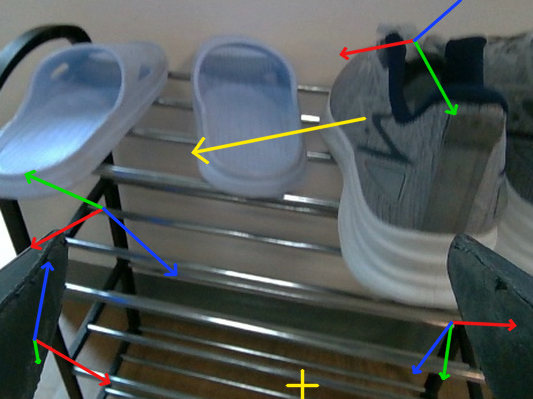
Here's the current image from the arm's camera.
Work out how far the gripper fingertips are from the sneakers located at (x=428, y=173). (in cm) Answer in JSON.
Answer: {"result_cm": 15.3}
